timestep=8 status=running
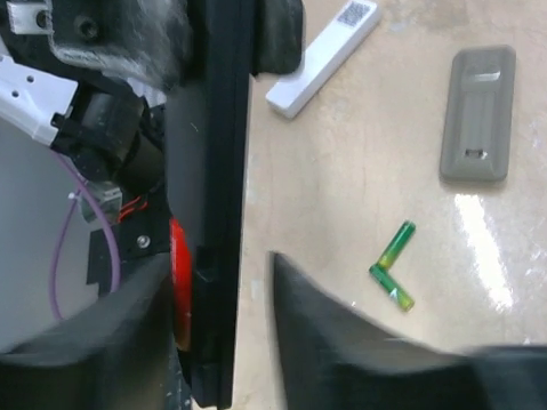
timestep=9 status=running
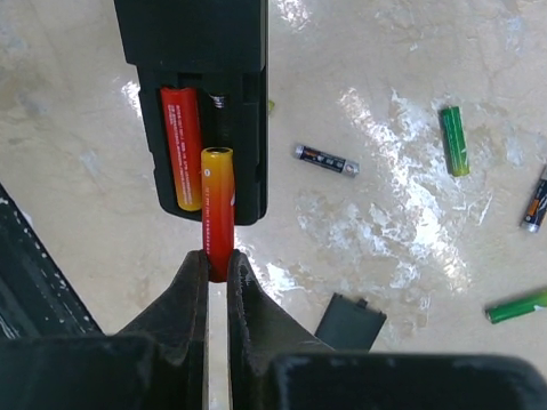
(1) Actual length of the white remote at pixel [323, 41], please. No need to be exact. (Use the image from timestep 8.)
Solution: approx. 15 cm
